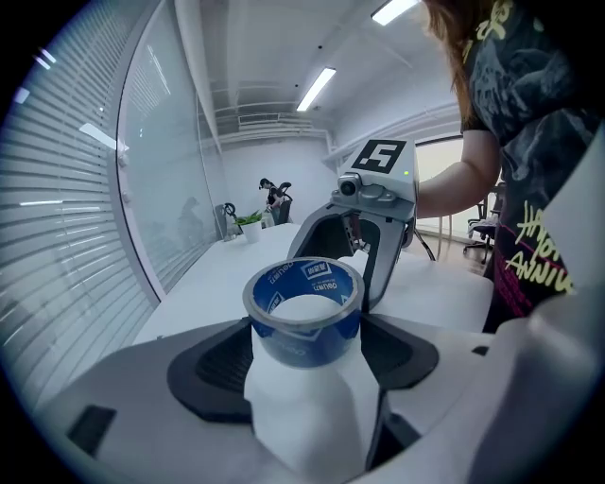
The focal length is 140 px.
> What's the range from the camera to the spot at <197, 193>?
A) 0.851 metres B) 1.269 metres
A) 0.851 metres
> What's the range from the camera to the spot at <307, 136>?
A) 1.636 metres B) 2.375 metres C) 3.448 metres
C) 3.448 metres
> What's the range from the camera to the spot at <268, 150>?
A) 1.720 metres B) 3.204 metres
B) 3.204 metres
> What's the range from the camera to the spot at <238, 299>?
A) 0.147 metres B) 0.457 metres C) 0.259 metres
C) 0.259 metres
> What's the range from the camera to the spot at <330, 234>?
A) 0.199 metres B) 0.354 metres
A) 0.199 metres
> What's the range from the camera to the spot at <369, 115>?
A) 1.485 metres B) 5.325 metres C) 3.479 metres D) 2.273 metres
D) 2.273 metres
